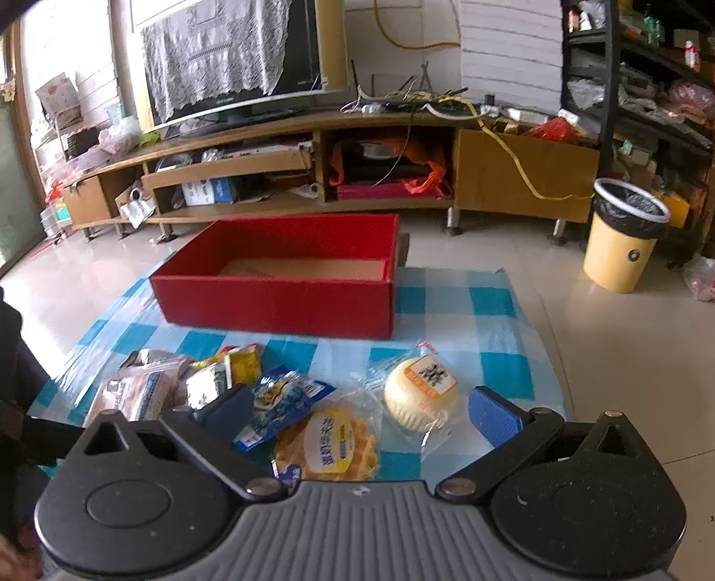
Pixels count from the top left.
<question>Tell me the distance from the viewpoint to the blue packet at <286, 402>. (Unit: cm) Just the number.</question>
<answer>24.7</answer>
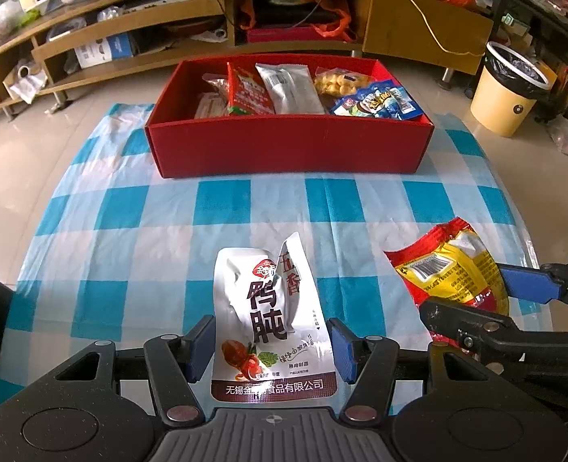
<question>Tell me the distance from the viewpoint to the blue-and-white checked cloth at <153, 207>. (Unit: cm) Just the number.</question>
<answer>28.4</answer>
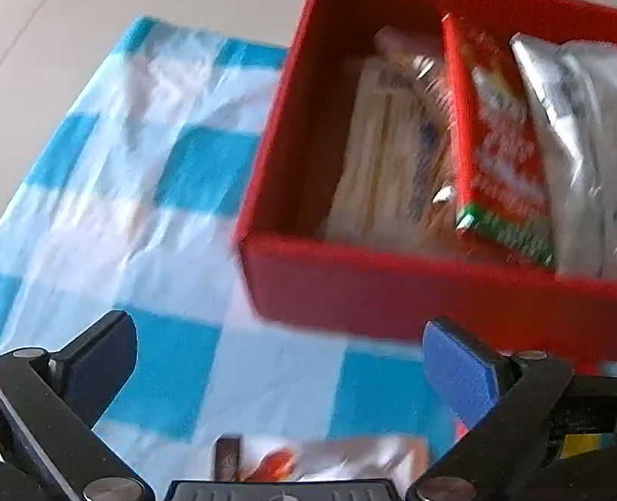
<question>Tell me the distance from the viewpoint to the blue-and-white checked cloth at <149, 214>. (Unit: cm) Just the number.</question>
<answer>28.2</answer>
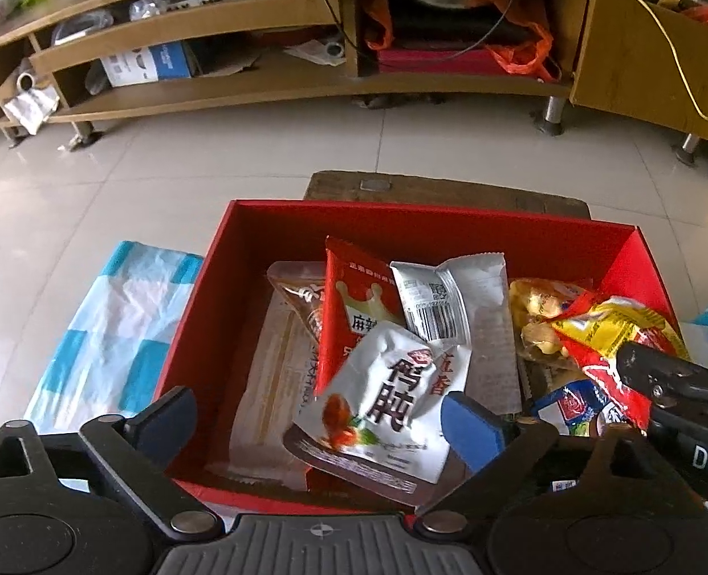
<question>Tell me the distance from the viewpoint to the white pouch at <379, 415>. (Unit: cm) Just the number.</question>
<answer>18.2</answer>
